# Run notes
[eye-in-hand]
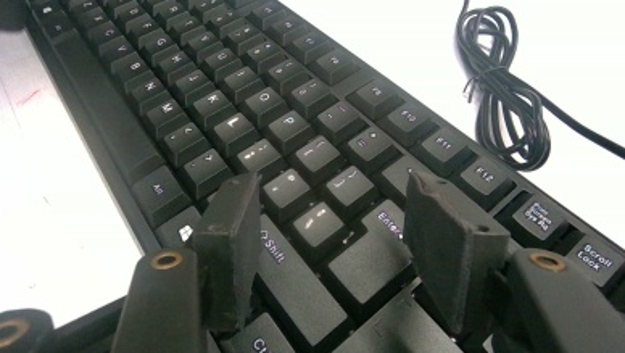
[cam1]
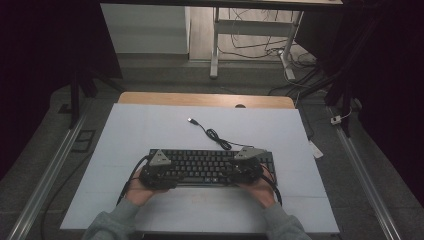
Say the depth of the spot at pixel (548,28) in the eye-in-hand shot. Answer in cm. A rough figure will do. 22
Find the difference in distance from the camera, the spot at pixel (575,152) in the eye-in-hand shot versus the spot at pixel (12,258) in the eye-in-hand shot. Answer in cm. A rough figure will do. 3
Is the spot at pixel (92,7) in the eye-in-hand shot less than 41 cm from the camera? Yes
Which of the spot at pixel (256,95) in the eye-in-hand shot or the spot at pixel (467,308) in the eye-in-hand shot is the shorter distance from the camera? spot at pixel (467,308) in the eye-in-hand shot
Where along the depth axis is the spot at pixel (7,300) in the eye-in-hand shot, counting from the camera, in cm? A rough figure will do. 13
